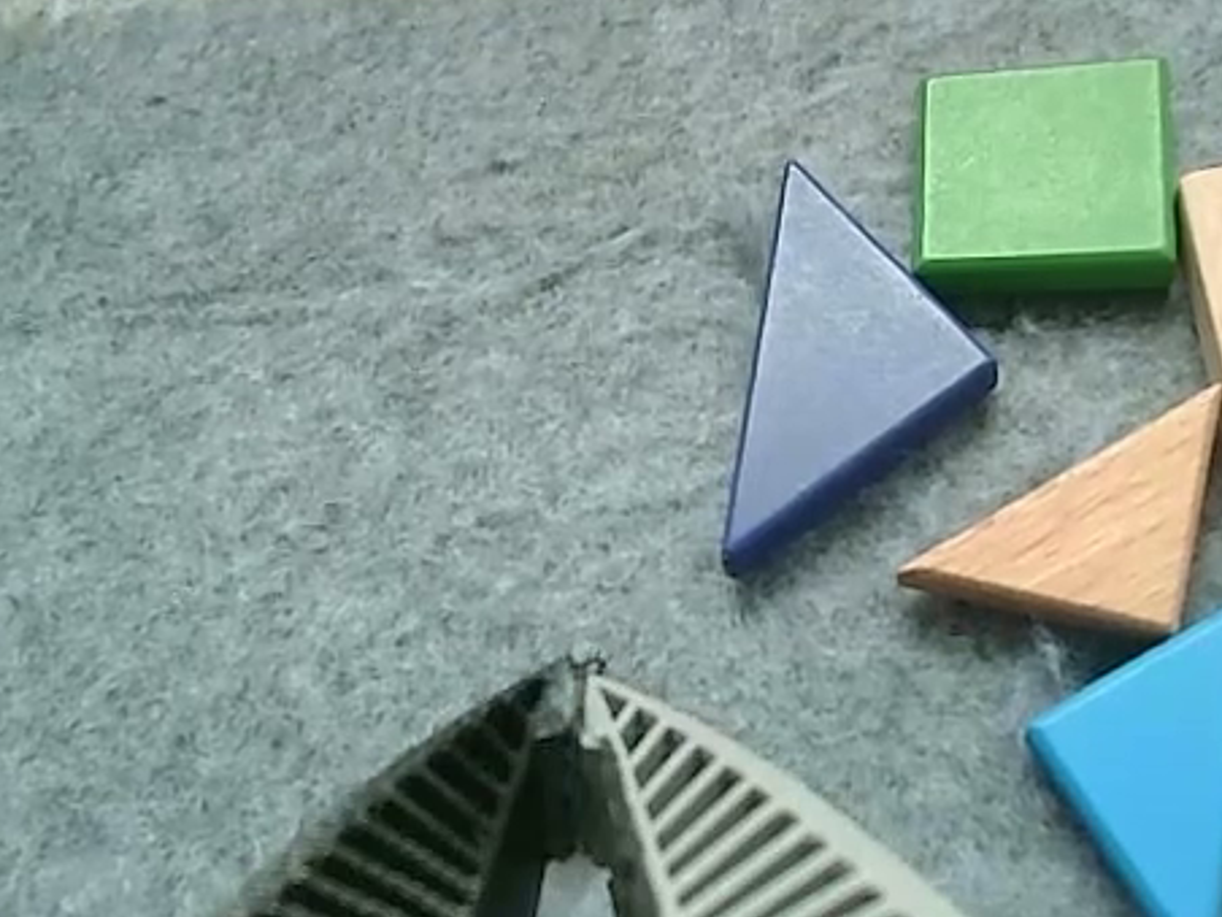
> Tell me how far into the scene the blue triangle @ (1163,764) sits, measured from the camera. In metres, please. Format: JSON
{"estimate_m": 0.141}
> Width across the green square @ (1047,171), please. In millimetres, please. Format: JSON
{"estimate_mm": 34}
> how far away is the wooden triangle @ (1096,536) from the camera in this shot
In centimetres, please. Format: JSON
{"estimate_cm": 15.2}
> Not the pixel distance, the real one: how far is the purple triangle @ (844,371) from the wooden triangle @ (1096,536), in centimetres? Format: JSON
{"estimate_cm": 4.0}
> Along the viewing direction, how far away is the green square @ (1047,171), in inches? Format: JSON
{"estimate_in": 6.7}
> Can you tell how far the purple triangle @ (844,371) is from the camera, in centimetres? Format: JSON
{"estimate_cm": 16.9}
